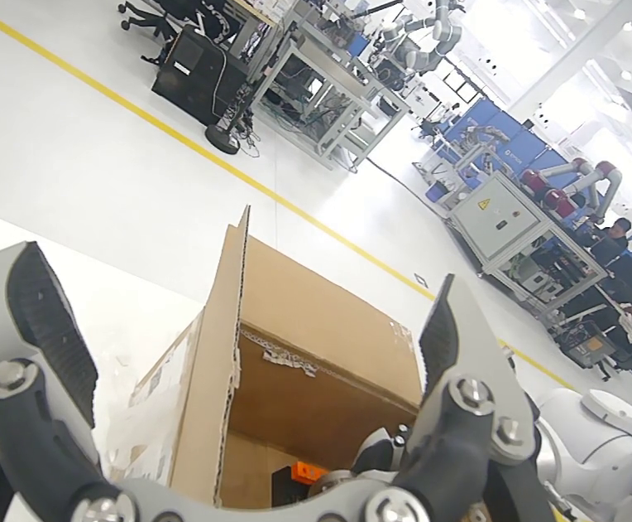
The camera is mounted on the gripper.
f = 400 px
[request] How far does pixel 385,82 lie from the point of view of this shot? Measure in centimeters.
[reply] ~418.5 cm
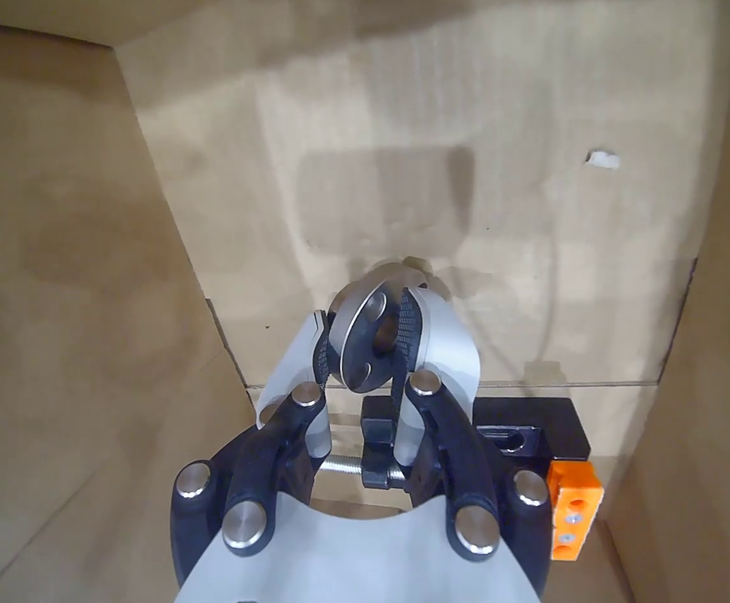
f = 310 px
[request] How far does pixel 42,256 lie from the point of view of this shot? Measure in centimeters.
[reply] ~10.6 cm
